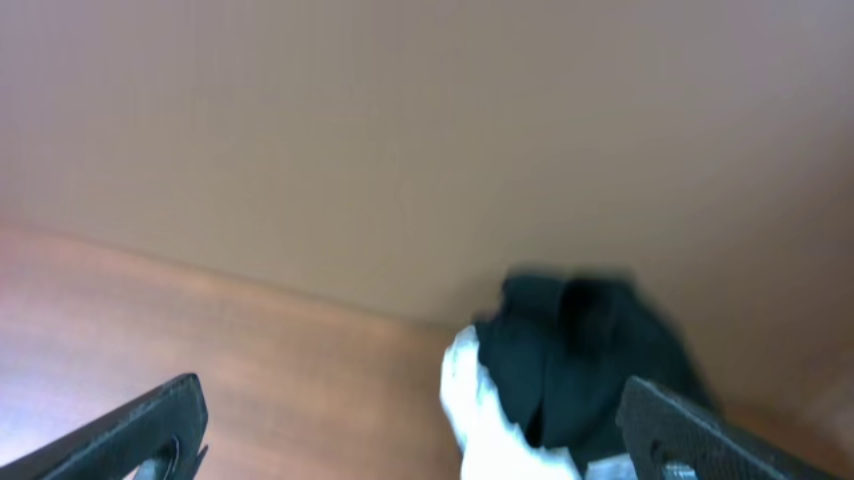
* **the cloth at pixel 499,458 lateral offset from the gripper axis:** right: 0.07 metres
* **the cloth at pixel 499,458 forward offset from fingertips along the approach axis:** 0.21 metres
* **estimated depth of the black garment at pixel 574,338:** 0.42 metres
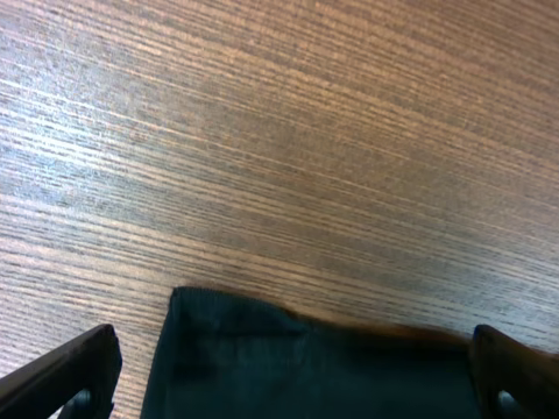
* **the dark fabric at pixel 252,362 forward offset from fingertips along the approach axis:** 0.03 metres
